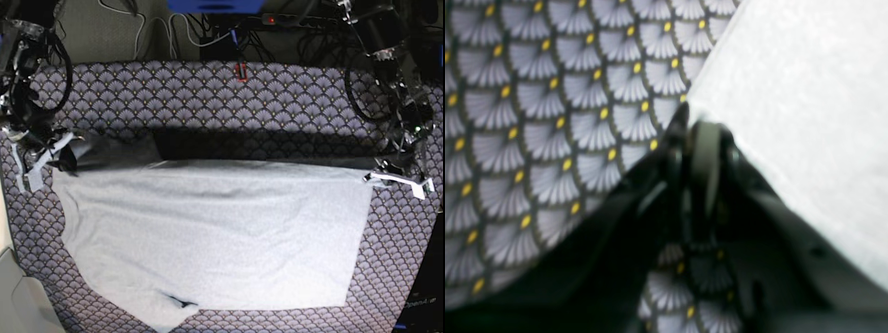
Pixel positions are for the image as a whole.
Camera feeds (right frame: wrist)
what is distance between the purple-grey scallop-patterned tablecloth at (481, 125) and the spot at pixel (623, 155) 8.7 cm.
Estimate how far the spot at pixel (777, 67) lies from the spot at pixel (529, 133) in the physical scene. 18.6 cm.
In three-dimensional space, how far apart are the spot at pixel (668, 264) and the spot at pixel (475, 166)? 13.2 cm.
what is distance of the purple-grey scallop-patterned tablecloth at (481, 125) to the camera 18.8 cm.
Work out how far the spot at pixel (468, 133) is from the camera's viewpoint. 18.7 cm.
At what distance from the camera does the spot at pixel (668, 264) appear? 19.0 cm.
